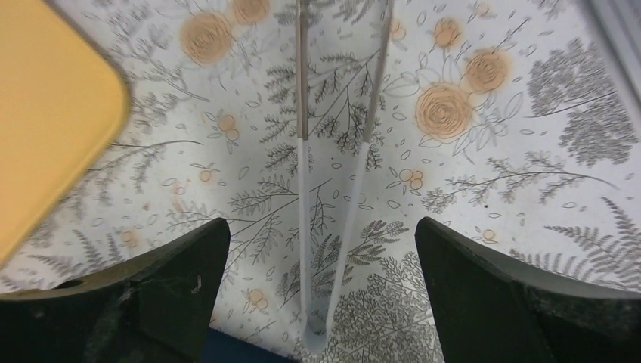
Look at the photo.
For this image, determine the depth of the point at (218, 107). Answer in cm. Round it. 24 cm.
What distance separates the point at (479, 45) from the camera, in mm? 229 mm.
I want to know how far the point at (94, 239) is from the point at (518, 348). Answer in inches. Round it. 11 in.
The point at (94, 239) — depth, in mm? 252 mm.
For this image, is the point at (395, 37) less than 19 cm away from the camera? No.
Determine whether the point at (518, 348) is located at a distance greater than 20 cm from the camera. No.
